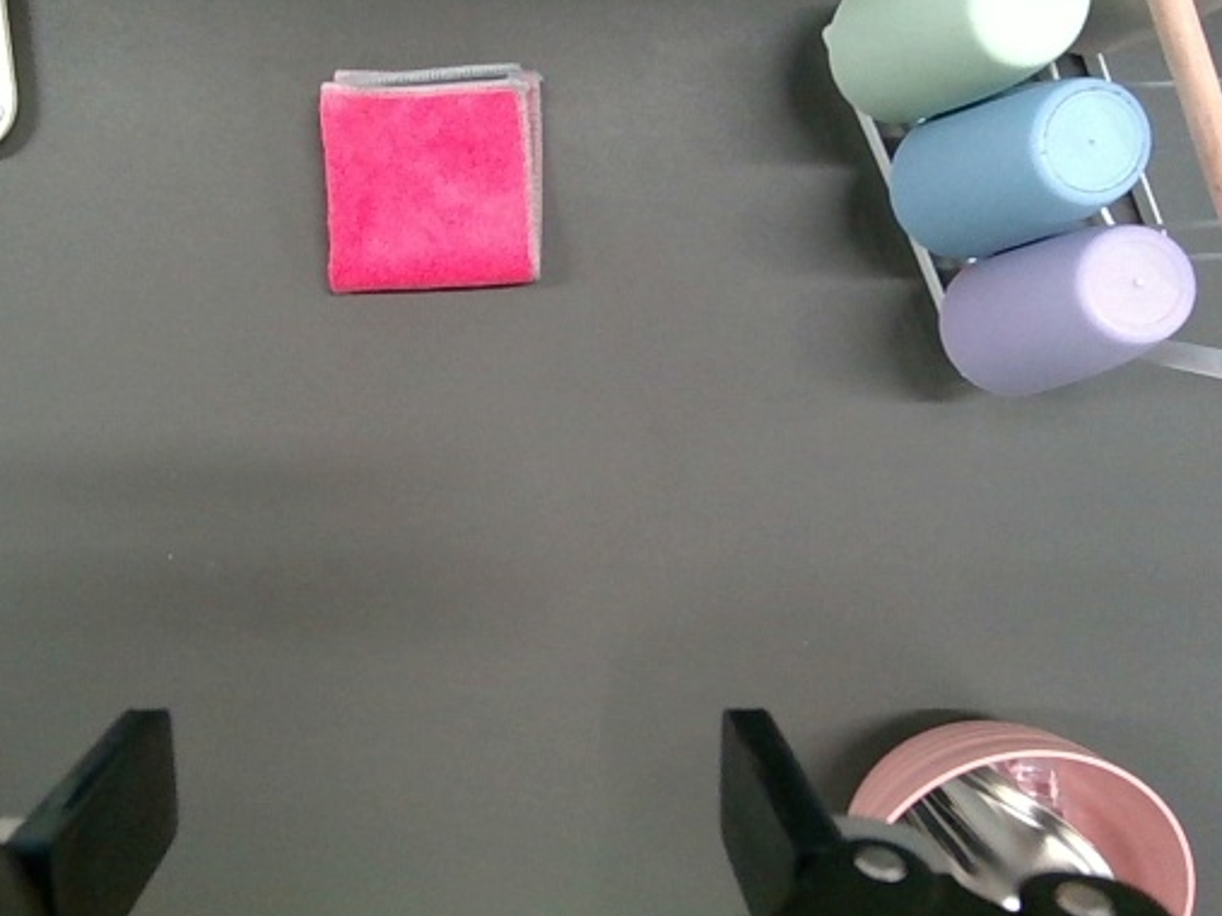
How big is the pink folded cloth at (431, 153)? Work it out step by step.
True size ≈ 11.9 cm
Edges: (428, 71), (438, 288)
Size in pixels = √((438 - 428)² + (288 - 71)²) = 217 px
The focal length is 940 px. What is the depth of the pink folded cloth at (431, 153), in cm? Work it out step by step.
Distance from the camera = focal length × true size / size in pixels = 940 × 11.9 / 217 = 51.5 cm
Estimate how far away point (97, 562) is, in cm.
58.8
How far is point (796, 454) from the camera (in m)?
0.565
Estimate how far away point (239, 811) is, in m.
0.623
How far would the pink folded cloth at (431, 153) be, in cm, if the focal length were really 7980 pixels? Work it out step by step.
Distance from the camera = focal length × true size / size in pixels = 7980 × 11.9 / 217 = 437.6 cm
